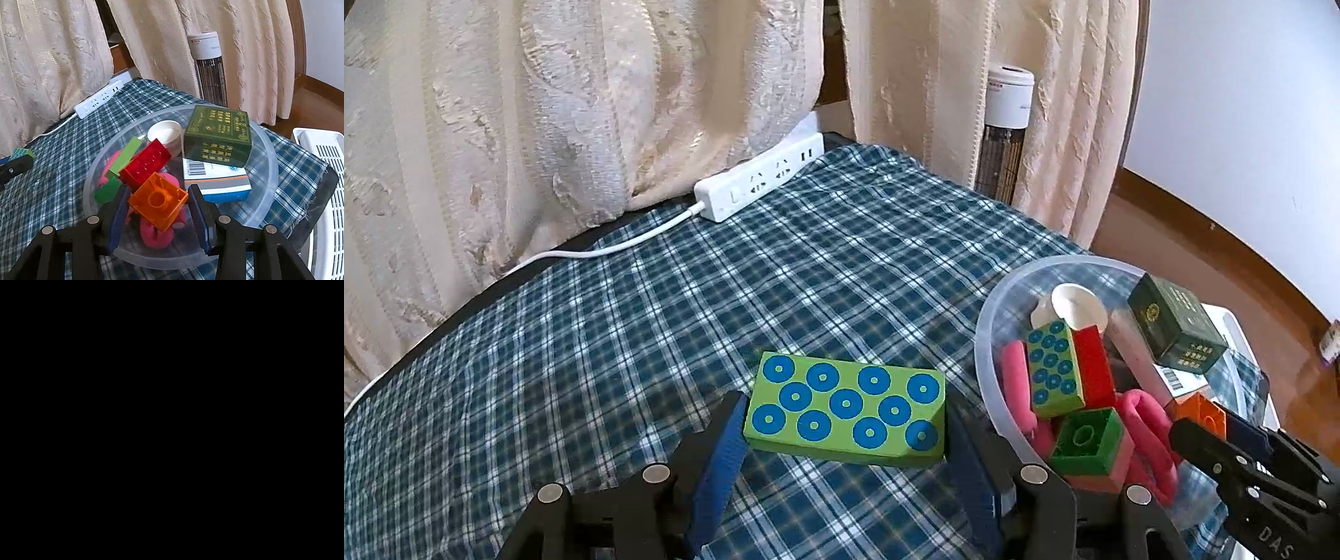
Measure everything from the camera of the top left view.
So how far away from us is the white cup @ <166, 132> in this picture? I'd estimate 0.234 meters.
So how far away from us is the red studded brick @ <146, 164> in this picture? I'd estimate 0.184 meters.
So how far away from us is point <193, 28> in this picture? I'd estimate 0.537 meters.
